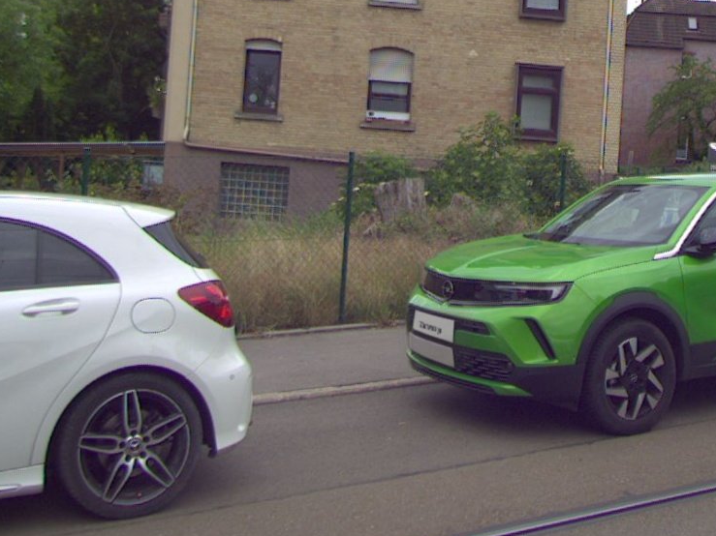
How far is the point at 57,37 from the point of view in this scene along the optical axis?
2163 inches

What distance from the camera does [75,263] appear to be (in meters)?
4.45

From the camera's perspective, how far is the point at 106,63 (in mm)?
59474

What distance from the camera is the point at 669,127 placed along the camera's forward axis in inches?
2778

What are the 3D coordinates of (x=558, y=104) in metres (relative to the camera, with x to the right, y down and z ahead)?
(5.44, -4.22, 25.17)

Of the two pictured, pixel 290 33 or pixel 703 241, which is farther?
pixel 290 33

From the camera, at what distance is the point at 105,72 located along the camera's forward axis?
5713 centimetres

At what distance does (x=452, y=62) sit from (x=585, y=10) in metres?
3.89

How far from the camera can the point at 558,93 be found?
992 inches

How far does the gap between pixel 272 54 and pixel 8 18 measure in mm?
26430

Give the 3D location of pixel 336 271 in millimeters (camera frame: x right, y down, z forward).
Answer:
(-190, 25, 9201)

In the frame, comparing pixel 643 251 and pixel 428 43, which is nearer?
pixel 643 251

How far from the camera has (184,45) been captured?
25229 millimetres

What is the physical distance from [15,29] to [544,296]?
147ft

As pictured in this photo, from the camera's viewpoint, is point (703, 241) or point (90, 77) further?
point (90, 77)

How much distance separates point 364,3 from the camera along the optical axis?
82.2ft

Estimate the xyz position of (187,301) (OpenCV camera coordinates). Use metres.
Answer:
(-0.80, 0.14, 4.68)

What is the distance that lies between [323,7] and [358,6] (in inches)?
37.5

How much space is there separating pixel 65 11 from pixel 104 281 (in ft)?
182

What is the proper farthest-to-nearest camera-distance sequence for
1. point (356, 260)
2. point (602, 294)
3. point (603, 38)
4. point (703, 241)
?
1. point (603, 38)
2. point (356, 260)
3. point (703, 241)
4. point (602, 294)

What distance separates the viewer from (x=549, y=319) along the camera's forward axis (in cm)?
544

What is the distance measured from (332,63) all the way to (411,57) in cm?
210

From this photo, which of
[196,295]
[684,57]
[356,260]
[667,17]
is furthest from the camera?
[667,17]
